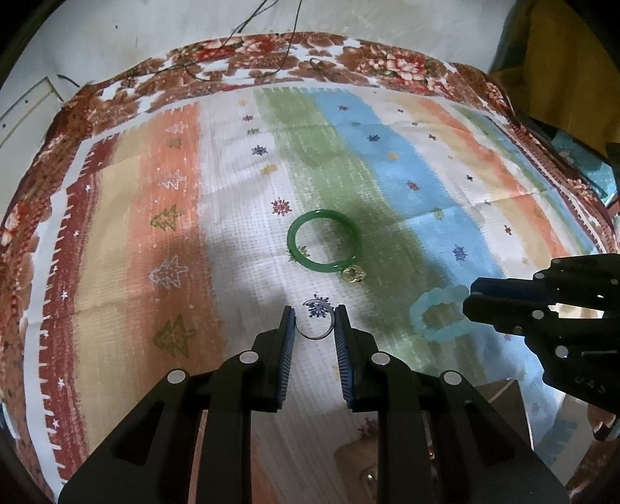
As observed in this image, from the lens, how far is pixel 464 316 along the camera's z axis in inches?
8.42

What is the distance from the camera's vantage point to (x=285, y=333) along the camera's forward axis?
0.325 ft

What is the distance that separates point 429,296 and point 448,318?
0.105 feet

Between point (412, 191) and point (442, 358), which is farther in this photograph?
point (412, 191)

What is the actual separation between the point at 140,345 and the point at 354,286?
209 millimetres

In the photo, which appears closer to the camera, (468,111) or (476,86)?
(468,111)

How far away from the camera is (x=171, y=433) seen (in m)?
0.042

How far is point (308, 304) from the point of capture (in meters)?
0.206

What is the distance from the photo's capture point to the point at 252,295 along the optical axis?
205mm

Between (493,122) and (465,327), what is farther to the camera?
(493,122)

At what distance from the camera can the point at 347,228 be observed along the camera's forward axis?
0.841 feet

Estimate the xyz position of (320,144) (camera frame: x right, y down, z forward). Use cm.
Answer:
(1.0, -16.7, 33.1)

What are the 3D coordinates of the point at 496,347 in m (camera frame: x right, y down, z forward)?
(0.204, 0.103, 0.195)

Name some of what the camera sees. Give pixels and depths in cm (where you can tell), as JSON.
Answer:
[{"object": "thin silver ring", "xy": [325, 334]}, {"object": "small gold ring", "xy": [353, 273]}, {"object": "green bangle", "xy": [324, 241]}, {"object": "black cable", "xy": [287, 54]}, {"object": "striped cloth", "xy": [240, 217], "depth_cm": 24.5}]

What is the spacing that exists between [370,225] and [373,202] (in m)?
0.037

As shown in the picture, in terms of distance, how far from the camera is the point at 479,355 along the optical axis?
0.191 metres

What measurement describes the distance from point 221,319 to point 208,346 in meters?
0.027

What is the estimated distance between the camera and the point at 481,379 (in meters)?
0.177
